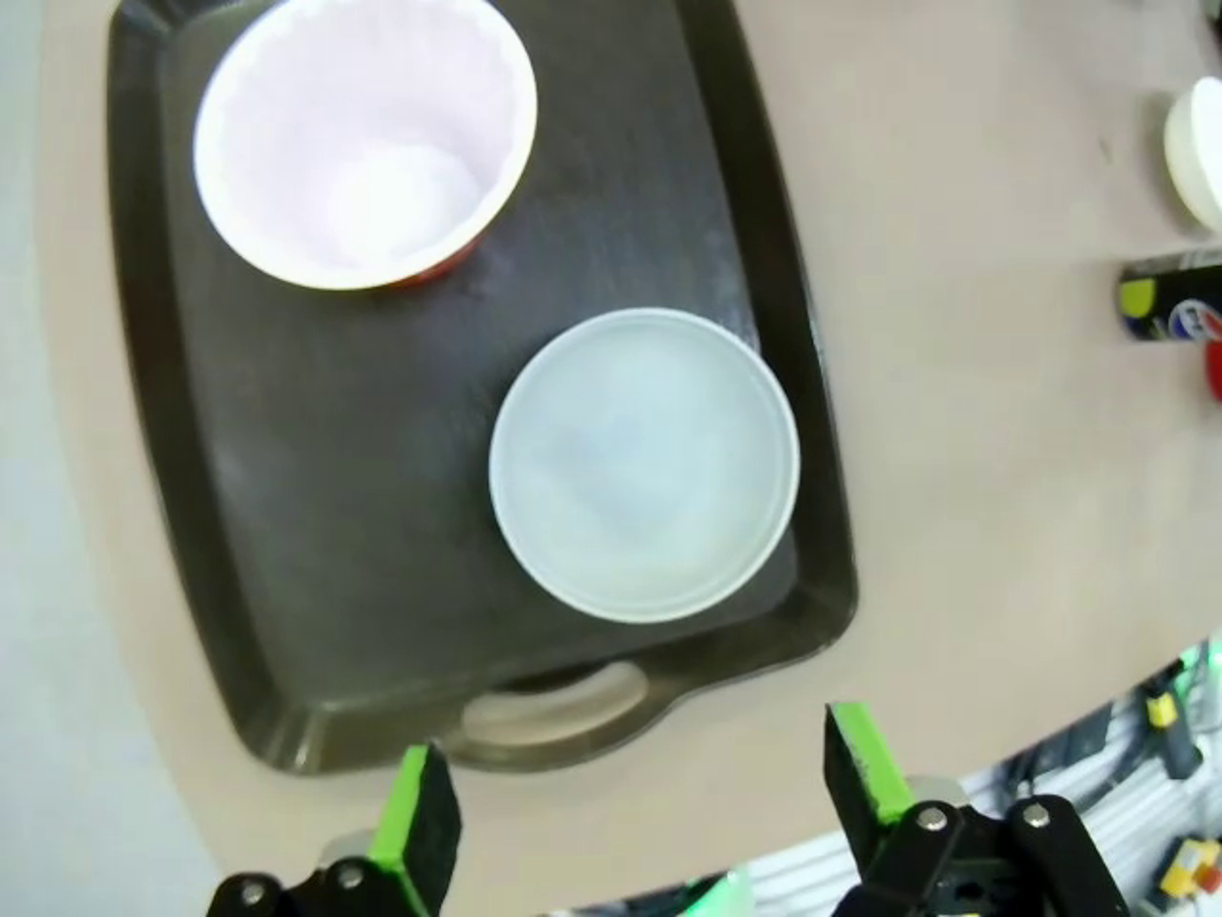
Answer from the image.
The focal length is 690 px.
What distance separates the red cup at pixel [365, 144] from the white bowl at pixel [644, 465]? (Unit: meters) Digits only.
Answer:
0.171
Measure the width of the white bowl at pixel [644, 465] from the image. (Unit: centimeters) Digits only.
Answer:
11.3
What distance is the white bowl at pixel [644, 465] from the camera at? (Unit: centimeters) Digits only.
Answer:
27.8
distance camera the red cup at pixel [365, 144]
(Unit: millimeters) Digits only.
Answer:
240
